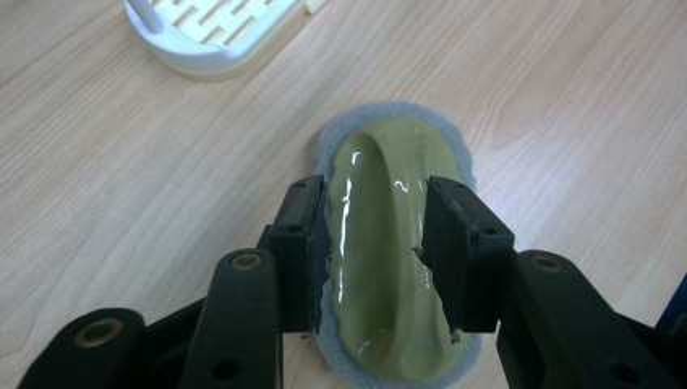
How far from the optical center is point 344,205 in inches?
6.13

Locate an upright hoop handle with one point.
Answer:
[219, 31]

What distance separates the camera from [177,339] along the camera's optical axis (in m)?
0.07

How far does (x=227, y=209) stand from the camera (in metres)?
0.18

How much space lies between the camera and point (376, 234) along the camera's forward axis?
14.9 cm

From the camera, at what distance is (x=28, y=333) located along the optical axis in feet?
0.54

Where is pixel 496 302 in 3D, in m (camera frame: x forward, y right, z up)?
(0.077, 0.034, -0.024)

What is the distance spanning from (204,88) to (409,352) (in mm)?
165

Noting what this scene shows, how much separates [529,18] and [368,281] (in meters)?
0.19

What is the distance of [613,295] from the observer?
185 millimetres

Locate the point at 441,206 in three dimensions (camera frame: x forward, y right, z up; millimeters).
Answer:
(93, 26, -3)

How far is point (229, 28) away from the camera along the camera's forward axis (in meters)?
0.18

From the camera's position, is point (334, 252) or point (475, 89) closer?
point (334, 252)

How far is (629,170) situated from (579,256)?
0.196ft

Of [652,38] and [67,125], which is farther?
[652,38]

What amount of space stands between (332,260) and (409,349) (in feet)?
0.15

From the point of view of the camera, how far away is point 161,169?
18.1cm

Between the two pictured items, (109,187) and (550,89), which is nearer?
(109,187)
